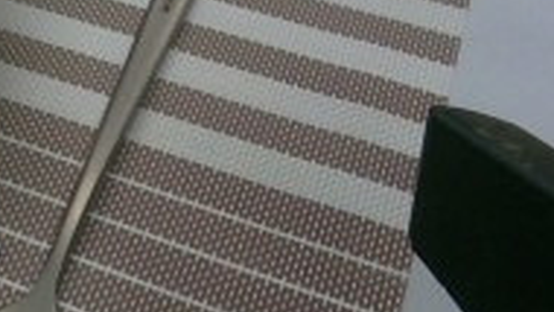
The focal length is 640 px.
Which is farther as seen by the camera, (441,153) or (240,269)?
(240,269)

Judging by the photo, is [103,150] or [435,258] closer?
[435,258]

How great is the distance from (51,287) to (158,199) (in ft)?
0.124

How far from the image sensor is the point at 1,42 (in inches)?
7.43

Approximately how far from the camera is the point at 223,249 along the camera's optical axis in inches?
6.70

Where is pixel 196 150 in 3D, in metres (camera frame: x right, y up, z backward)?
(-0.023, 0.002, -0.182)

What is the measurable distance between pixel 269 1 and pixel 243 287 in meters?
0.095

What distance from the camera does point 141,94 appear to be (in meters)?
0.185

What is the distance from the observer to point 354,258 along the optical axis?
175 mm

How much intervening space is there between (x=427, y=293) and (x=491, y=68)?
7.5 centimetres

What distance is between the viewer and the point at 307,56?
0.201 metres

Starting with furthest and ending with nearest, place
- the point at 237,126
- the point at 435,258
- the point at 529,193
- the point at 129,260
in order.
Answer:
the point at 237,126 > the point at 129,260 > the point at 435,258 > the point at 529,193

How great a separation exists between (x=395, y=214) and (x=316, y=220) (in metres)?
0.022

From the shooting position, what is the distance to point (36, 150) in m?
0.175

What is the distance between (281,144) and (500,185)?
0.323 feet

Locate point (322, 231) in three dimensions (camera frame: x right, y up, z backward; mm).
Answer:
(11, -21, -176)

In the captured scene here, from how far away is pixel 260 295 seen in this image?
0.166m

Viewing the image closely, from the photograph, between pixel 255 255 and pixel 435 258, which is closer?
pixel 435 258

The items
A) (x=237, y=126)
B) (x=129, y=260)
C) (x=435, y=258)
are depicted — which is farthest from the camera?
(x=237, y=126)

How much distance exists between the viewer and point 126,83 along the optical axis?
7.26 inches

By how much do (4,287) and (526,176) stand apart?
0.417ft

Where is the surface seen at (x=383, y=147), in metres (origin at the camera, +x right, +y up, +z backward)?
(0.029, 0.002, -0.191)

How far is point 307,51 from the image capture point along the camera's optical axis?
0.202 meters
